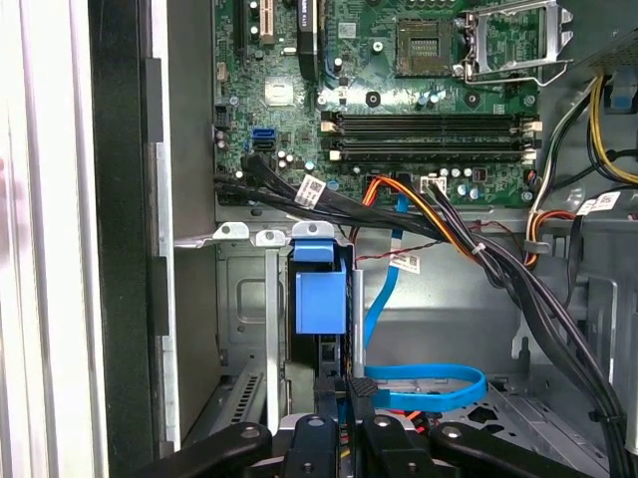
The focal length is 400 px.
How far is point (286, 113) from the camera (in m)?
0.30
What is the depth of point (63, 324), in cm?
33.4
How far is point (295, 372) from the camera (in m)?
0.17
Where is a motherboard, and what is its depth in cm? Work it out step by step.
Location: (349, 92)
Edges: (214, 103), (535, 103)
Apparent size = 535 - 214 = 321 px
Real size ≈ 24.3 cm
Distance = focal length × real size / apparent size = 400 × 24.3 / 321 = 30.3 cm
